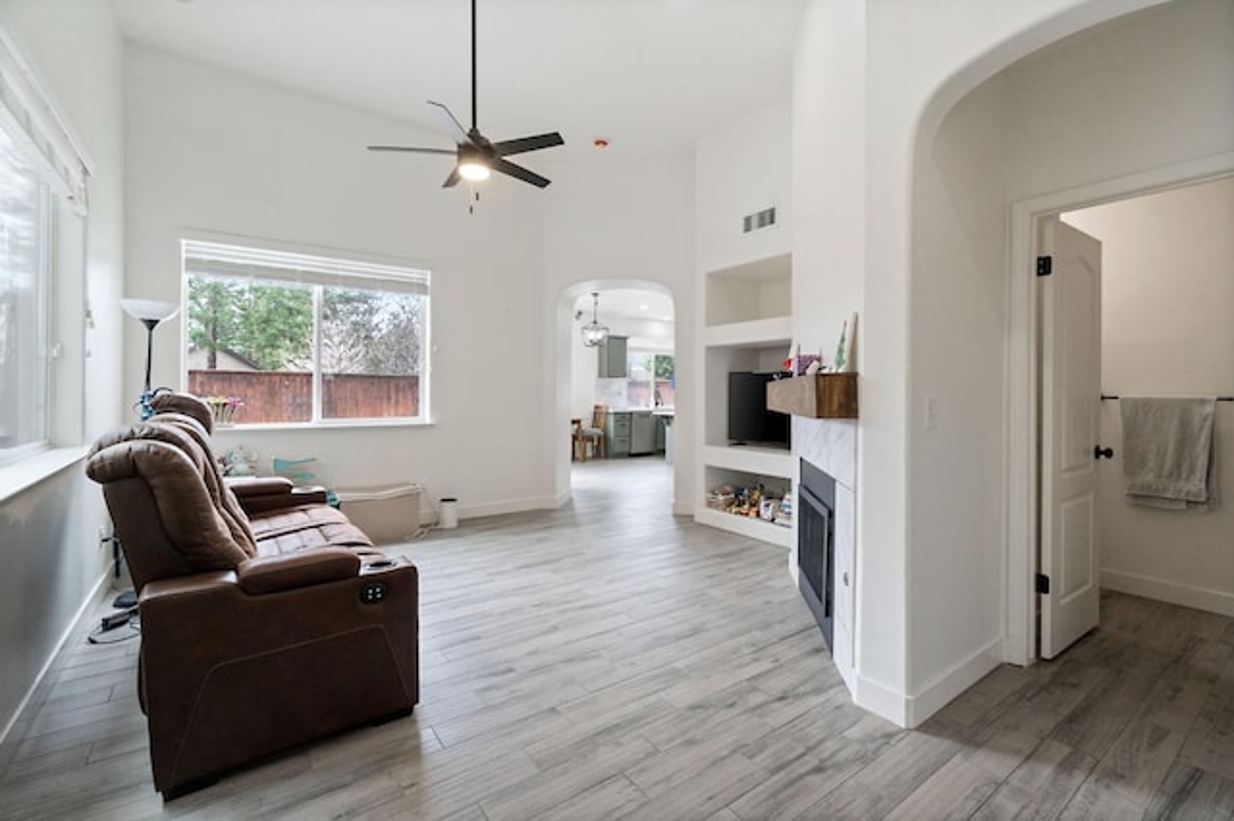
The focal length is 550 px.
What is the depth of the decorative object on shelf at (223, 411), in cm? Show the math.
Endpoints: (203, 402), (244, 402)
Actual size: about 30.2 cm
Apparent size = 244 - 203 = 41 px
Distance from the camera = focal length * actual size / apparent size = 550 * 30.2 / 41 = 405.1 cm
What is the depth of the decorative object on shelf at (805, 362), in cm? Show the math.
Endpoints: (782, 363), (822, 363)
Actual size: about 21.4 cm
Apparent size = 822 - 782 = 40 px
Distance from the camera = focal length * actual size / apparent size = 550 * 21.4 / 40 = 294.2 cm
